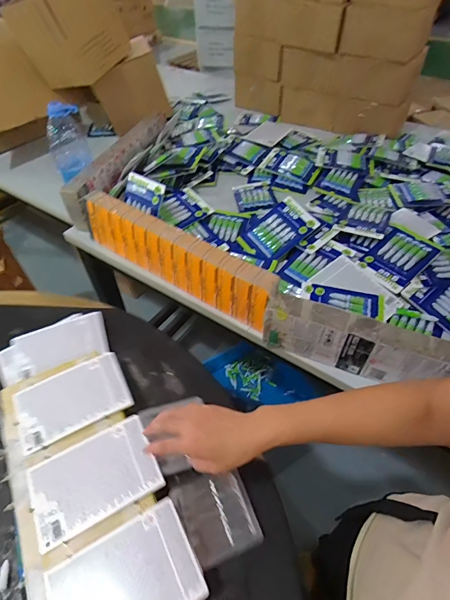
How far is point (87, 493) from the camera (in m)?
0.497
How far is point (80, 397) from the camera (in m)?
0.580
